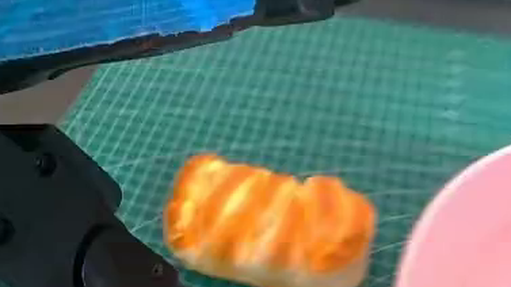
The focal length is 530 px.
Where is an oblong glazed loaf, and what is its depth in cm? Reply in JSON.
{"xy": [273, 224], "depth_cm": 26.4}
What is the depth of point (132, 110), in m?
0.373
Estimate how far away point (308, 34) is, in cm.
41.0
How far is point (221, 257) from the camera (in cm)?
26.8
